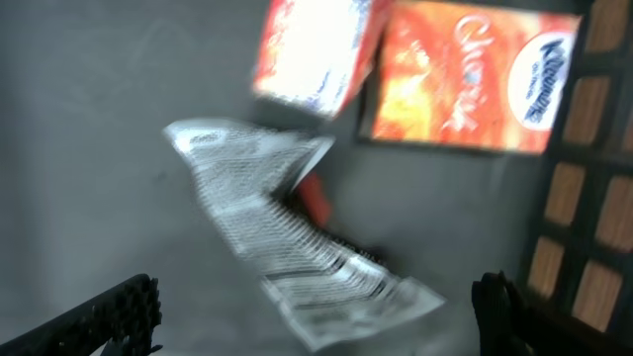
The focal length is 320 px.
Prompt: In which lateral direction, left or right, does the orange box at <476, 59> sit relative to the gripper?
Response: right

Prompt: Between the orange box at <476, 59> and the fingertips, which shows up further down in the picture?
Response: the fingertips

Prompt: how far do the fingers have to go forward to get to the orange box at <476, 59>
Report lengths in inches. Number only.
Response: 2.4

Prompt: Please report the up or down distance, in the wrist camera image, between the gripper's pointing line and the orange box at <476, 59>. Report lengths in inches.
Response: up 2.3

